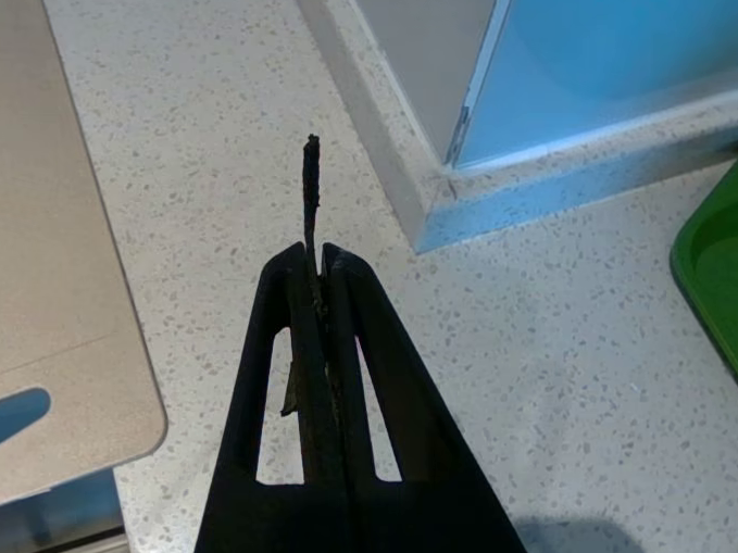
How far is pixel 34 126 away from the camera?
0.388m

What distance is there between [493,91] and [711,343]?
174 millimetres

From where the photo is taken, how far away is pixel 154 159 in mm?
389

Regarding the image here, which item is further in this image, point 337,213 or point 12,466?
point 337,213

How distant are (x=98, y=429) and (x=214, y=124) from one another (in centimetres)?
18.8

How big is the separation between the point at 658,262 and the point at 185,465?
262mm

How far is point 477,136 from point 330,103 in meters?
0.121

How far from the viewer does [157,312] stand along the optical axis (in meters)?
0.350

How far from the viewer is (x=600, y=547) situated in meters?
0.324

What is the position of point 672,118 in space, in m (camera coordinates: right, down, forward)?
(0.146, -0.078, 0.373)

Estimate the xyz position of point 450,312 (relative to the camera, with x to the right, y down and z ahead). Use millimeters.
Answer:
(39, 18, 366)

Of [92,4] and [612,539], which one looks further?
[92,4]

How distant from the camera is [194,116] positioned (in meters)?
0.404

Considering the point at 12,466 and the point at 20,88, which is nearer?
the point at 12,466

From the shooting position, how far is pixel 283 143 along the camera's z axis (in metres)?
0.401

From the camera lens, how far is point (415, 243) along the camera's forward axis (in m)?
0.371

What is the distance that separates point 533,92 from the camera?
0.313 metres
